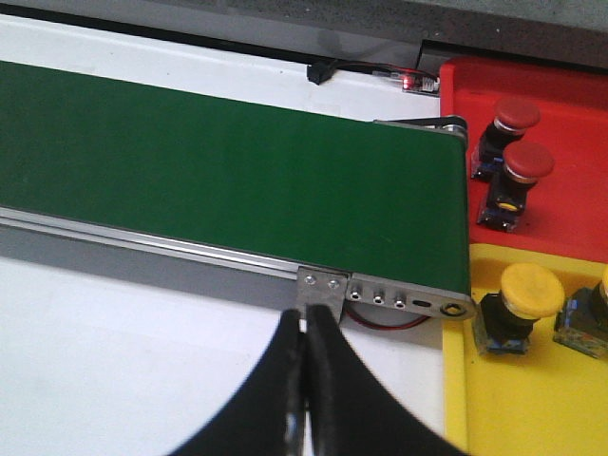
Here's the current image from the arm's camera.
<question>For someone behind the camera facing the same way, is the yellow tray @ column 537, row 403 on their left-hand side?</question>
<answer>No.</answer>
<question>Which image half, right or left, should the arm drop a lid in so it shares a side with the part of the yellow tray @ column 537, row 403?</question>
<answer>Right.</answer>
